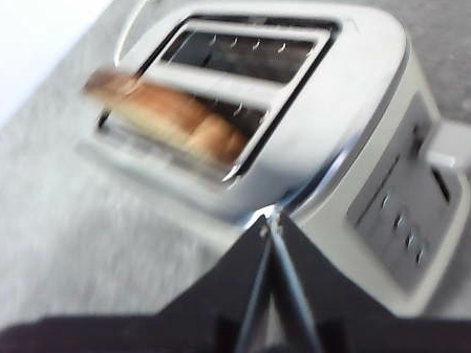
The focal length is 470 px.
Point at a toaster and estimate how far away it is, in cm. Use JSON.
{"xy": [351, 150], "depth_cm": 22.3}
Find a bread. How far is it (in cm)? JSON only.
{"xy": [163, 113], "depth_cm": 27.1}
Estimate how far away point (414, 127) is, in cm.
25.4
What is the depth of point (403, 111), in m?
0.25
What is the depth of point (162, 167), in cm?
27.8
